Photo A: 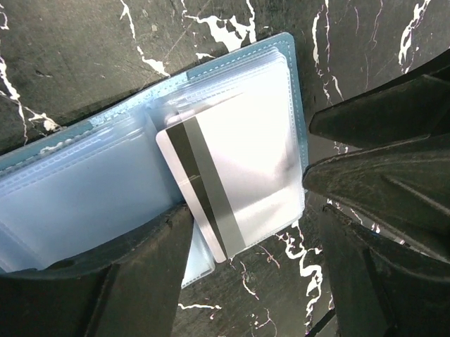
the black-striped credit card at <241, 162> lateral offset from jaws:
0.6 centimeters to the left.
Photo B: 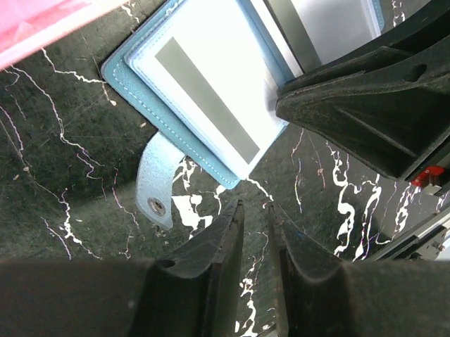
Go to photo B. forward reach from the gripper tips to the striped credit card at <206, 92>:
4.9 centimeters.
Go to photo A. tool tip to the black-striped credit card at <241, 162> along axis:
1.4 centimeters.
